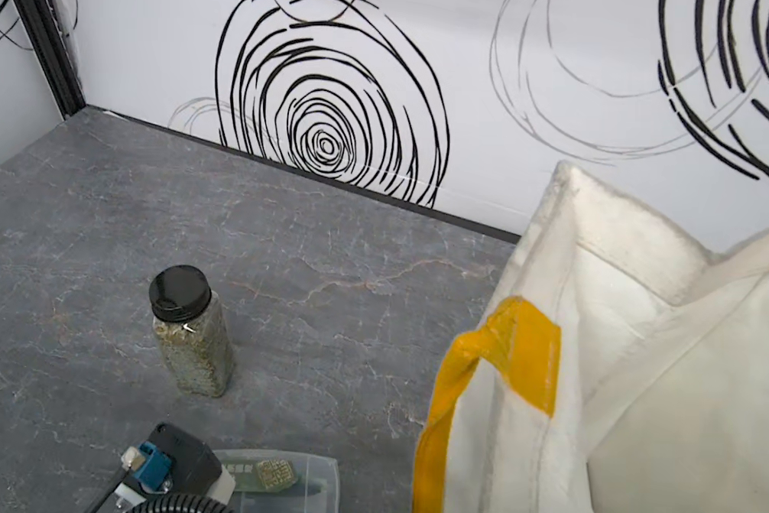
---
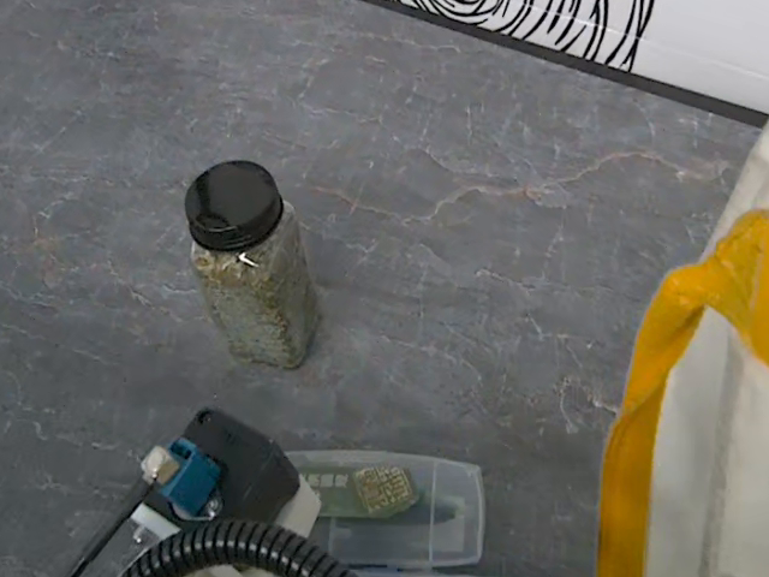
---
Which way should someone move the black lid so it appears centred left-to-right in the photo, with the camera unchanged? Right
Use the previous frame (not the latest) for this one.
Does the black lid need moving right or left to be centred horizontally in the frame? Right
